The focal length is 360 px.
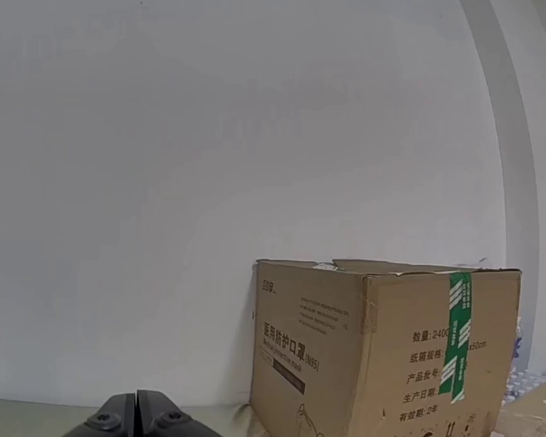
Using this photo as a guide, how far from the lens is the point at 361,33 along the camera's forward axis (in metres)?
1.45

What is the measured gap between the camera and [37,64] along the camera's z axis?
968 millimetres

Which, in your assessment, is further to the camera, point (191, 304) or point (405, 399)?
point (191, 304)

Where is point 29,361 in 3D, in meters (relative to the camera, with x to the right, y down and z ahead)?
(-0.749, 0.471, 0.886)

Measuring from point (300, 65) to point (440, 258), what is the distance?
0.98 meters

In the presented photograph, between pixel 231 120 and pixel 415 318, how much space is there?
850 millimetres

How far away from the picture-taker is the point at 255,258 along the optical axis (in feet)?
3.90

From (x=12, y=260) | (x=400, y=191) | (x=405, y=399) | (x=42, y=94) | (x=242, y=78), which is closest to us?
(x=405, y=399)

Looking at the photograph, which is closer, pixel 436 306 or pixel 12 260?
pixel 436 306

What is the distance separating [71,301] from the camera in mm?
958

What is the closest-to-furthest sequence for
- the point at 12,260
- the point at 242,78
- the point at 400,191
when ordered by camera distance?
the point at 12,260
the point at 242,78
the point at 400,191

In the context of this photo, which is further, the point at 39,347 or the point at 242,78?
the point at 242,78

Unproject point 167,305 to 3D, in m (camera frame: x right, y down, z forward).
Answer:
(-0.324, 0.277, 1.072)

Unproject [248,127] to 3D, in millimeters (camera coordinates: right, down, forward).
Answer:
(-72, -310, 1215)

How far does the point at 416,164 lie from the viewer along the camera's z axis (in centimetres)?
147.4

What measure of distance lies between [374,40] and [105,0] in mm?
1120

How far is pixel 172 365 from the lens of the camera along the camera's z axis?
106.3cm

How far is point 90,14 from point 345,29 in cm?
102.4

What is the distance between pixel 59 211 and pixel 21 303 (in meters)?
0.33

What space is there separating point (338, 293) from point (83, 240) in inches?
30.39

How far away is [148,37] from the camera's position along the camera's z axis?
43.99 inches

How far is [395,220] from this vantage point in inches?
55.53

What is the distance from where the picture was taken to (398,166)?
1.44 meters
